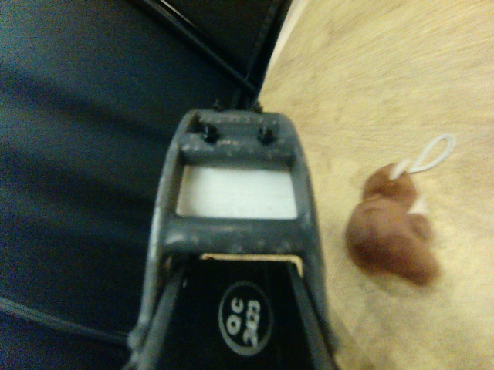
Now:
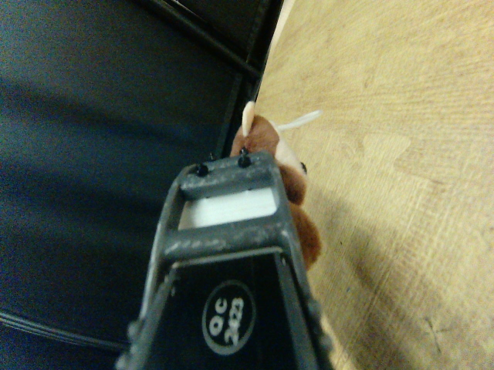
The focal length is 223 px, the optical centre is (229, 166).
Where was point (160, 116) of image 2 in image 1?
[162, 123]
